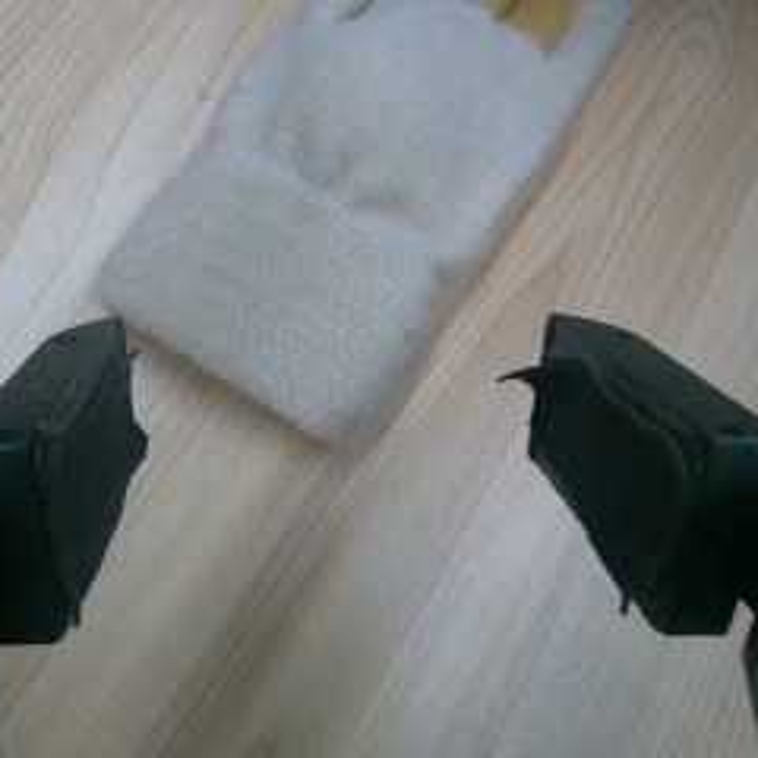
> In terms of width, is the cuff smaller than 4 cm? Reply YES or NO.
NO
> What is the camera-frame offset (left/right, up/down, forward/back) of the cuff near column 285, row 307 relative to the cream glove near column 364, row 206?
left by 2.0 cm, down by 2.7 cm and back by 1.1 cm
